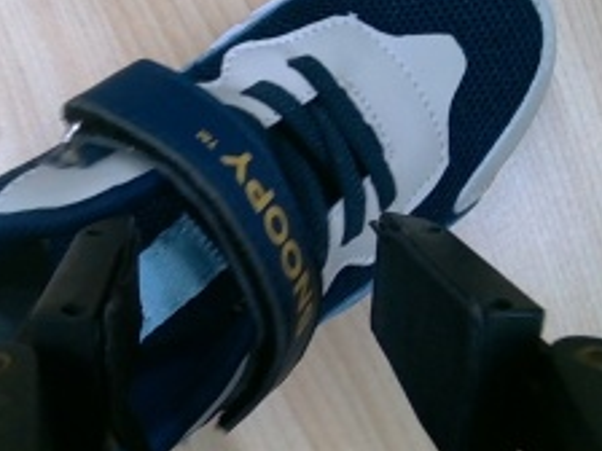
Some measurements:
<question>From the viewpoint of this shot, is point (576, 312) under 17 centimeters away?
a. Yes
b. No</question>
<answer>b</answer>
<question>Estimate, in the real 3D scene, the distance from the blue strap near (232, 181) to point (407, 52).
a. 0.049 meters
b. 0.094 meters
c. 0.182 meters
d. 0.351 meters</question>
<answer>b</answer>
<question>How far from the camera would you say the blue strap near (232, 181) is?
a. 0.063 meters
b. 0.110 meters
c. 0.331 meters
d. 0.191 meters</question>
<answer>b</answer>
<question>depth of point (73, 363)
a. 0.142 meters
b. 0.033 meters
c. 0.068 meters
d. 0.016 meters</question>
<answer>c</answer>
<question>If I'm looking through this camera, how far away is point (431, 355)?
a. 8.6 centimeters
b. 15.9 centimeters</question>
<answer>a</answer>
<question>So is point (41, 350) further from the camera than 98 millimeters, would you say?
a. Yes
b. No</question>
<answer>b</answer>
